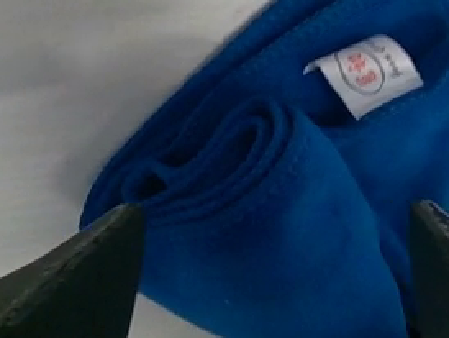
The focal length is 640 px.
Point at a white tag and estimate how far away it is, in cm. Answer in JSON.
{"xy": [372, 73], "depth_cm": 20.3}
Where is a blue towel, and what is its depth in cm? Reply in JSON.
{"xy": [274, 196], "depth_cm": 17.9}
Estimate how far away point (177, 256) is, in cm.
18.5
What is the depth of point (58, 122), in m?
0.18
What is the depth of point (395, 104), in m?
0.21
